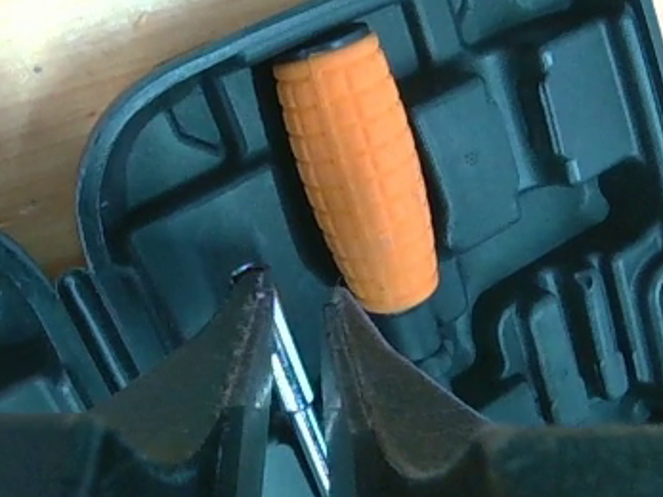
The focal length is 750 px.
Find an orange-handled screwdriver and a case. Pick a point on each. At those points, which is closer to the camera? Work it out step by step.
Orange-handled screwdriver: at (358, 186), depth ≈ 15.9 cm
Case: at (593, 121), depth ≈ 18.7 cm
Depths: 15.9 < 18.7
Closer: orange-handled screwdriver
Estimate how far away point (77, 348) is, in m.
0.143
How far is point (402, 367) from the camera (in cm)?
9.8
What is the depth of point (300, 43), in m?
0.154
